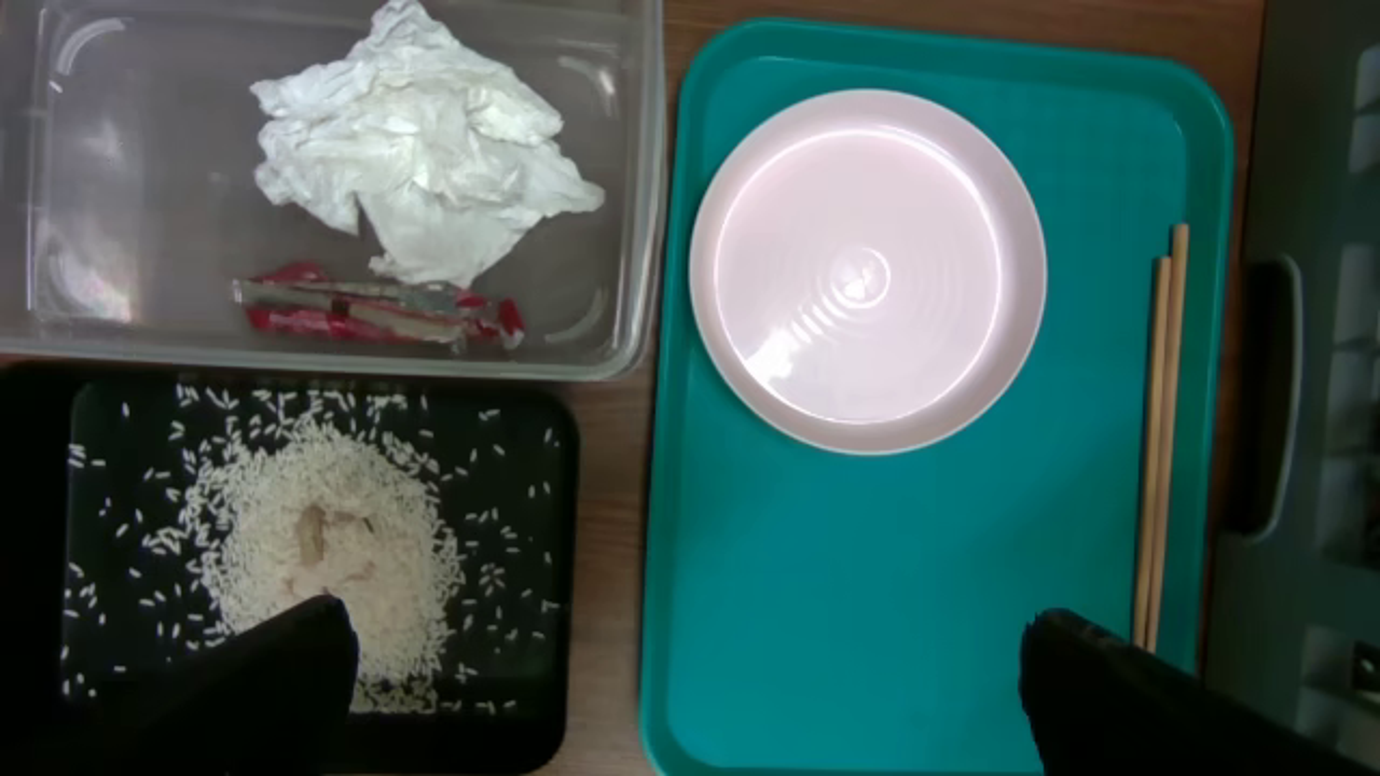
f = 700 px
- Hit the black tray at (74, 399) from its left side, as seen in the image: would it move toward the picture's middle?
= yes
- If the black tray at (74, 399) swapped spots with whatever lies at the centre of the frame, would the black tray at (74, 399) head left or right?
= right
